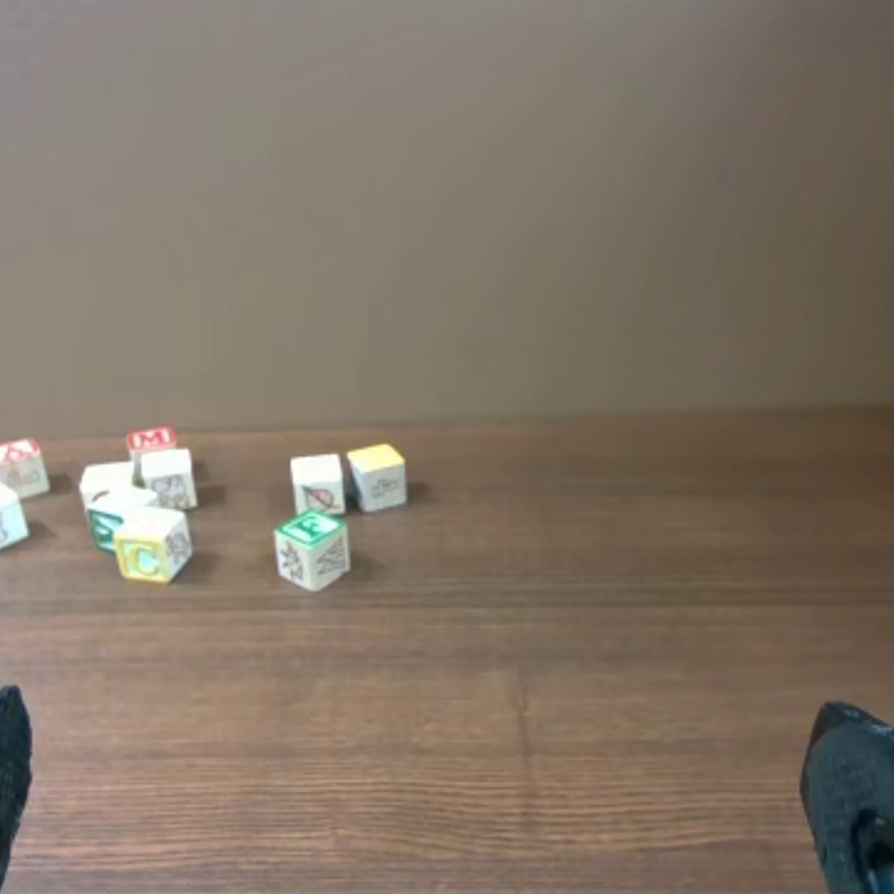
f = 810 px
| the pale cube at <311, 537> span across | 1.6 inches. |
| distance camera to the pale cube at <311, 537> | 17.1 inches. |
